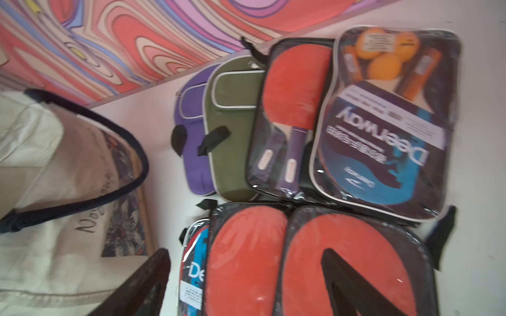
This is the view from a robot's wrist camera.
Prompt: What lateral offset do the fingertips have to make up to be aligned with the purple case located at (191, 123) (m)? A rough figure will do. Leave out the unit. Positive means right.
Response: -0.12

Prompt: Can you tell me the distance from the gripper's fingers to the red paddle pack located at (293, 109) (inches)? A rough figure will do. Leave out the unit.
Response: 10

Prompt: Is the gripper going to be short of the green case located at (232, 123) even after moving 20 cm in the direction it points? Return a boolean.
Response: True

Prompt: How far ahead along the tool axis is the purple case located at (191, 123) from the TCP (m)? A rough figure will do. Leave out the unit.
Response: 0.33

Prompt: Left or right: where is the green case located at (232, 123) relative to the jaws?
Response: left

